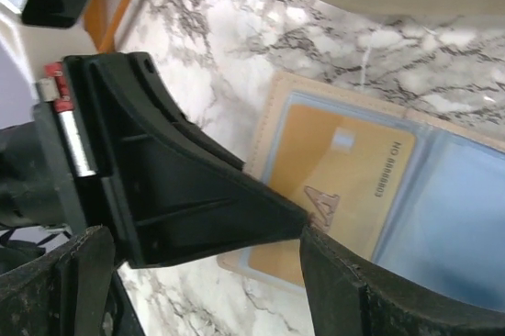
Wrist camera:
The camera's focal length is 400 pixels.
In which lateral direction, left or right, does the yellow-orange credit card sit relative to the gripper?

Relative to the gripper, the yellow-orange credit card is on the right.

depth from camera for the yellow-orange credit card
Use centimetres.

Measured from the camera, the yellow-orange credit card is 17.6 centimeters away.

